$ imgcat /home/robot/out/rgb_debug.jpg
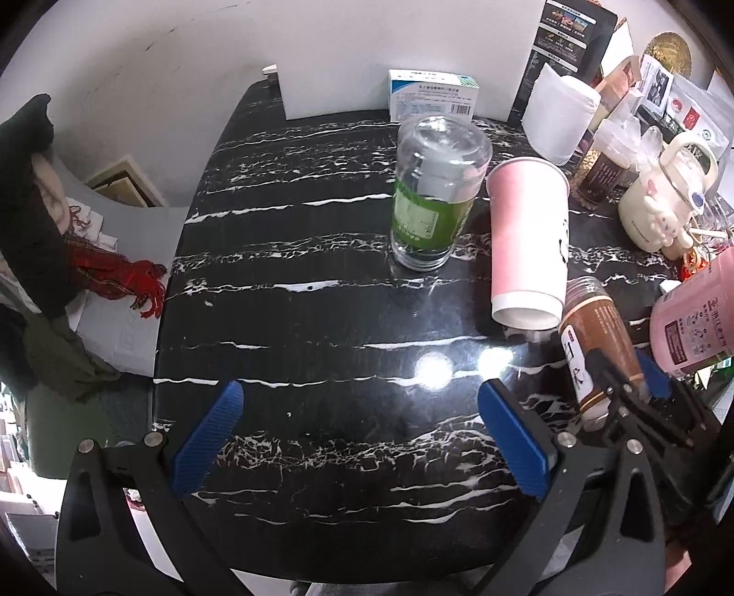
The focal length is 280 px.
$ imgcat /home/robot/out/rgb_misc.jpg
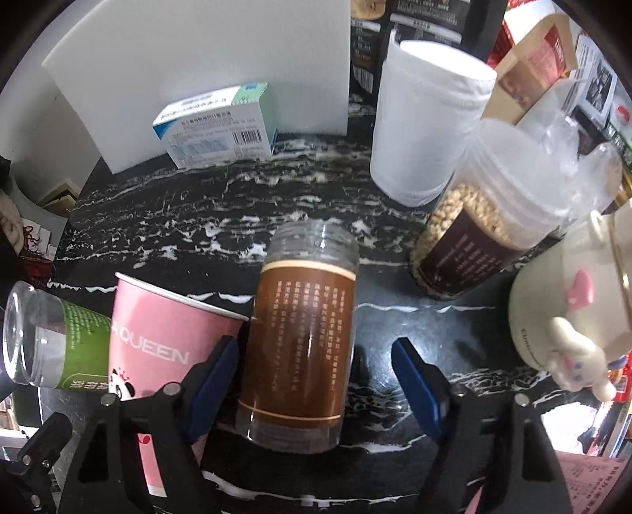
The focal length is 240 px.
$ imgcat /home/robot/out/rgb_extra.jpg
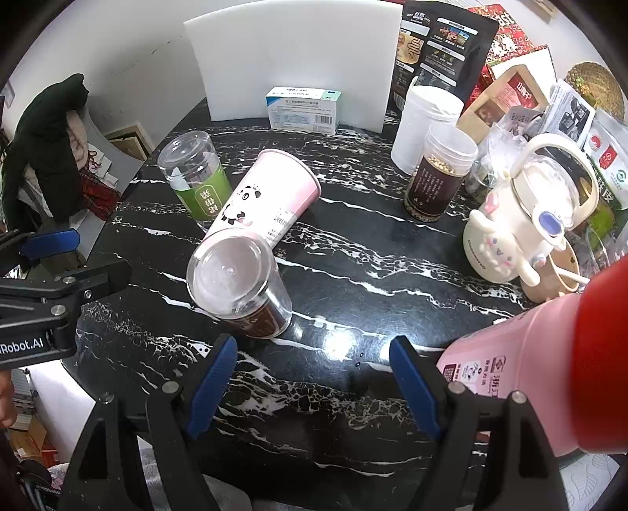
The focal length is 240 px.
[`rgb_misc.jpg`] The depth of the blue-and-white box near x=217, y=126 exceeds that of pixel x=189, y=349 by 9 cm.
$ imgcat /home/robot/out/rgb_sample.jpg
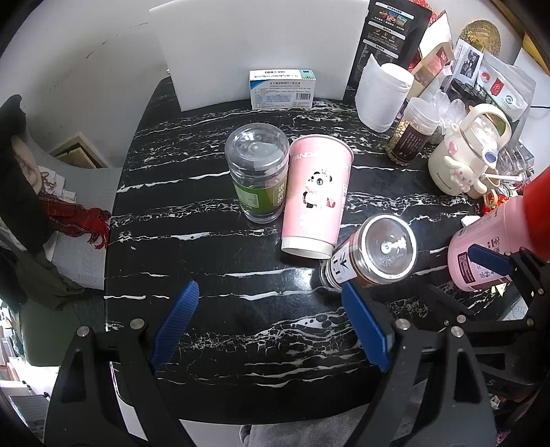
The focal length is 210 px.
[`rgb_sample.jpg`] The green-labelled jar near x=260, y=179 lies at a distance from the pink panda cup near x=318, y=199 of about 7 cm.
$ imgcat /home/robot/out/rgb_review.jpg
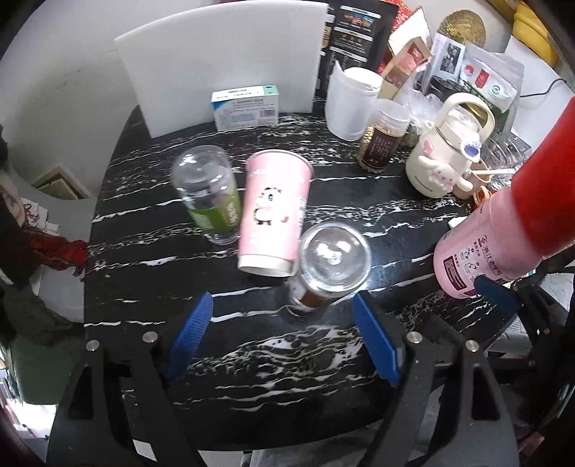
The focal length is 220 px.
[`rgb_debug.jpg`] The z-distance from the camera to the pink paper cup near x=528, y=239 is 18 cm.
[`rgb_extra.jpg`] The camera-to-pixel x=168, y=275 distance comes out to 27 cm.
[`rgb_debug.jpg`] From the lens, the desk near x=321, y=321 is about 23 cm away.
